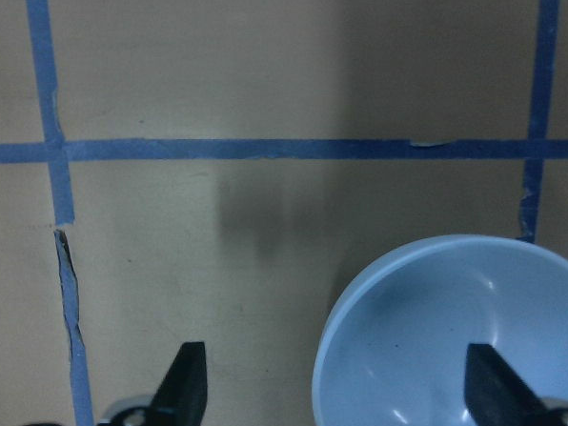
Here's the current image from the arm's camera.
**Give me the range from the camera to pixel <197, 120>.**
0.217 m.

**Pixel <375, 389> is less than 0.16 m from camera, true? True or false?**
False.

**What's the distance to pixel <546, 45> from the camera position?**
0.211 m.

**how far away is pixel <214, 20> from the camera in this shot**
0.207 m.

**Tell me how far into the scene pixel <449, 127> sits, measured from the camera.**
0.218 m.

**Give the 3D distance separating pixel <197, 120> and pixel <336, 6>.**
0.085 m.

